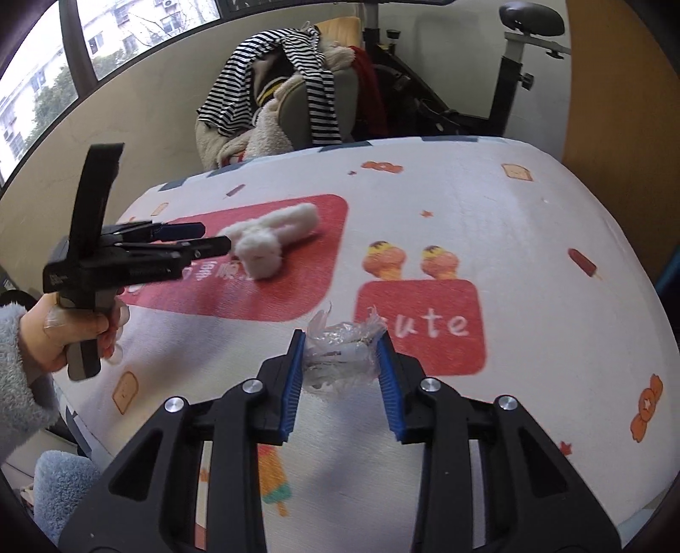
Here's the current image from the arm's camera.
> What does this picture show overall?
A gripper holds a crinkly clear plastic packet over a white surface printed with cartoon treats, while a hand on the left holds another black device.
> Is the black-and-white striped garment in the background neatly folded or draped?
Draped
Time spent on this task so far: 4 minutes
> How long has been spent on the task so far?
4 minutes
> Tell me the distance from the viewpoint to the table at (489, 221). [cm] Answer in JSON.
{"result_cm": 22.4}
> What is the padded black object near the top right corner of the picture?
It is the seat of an exercise bike.
> Looking at this photo, what's the depth of the surface at (456, 77) (cm)? Answer in JSON.
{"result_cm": 80.0}
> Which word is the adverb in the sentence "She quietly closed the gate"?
Quietly
